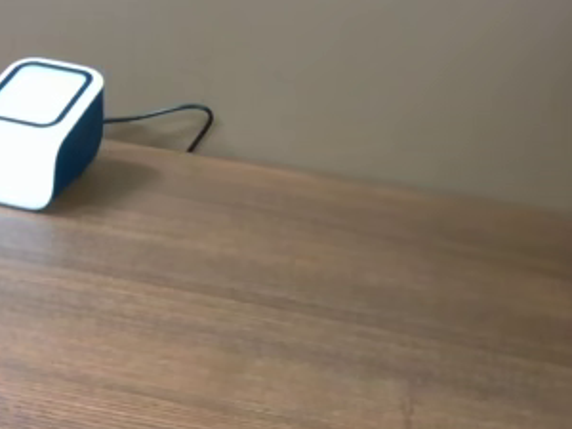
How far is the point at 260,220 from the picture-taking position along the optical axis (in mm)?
534

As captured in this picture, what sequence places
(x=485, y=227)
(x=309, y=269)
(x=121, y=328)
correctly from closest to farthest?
(x=121, y=328) → (x=309, y=269) → (x=485, y=227)

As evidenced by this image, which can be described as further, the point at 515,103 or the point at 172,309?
the point at 515,103

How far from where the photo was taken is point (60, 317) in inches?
15.17

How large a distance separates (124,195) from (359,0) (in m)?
0.28

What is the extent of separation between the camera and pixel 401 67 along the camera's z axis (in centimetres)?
58.9

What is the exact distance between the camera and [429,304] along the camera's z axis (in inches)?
18.01

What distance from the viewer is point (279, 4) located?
0.57m

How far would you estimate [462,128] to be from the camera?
24.10 inches

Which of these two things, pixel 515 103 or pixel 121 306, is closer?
pixel 121 306

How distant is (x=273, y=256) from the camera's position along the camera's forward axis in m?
0.48

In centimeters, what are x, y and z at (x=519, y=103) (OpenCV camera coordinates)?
(22.8, -10.8, 59.6)

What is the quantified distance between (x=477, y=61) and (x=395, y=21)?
8.8 cm

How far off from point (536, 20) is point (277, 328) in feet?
1.24

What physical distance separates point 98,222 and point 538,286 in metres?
0.36

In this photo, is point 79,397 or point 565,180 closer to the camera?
point 79,397

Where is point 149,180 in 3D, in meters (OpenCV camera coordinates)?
(-0.125, -0.032, 0.571)

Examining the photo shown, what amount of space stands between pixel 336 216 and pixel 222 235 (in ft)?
0.38

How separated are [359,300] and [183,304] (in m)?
0.13

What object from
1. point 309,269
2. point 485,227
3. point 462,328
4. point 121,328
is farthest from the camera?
point 485,227

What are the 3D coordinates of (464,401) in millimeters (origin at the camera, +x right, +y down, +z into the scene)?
(107, 111, 372)

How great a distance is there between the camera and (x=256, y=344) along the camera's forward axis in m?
0.39

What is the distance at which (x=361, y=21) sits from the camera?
573mm
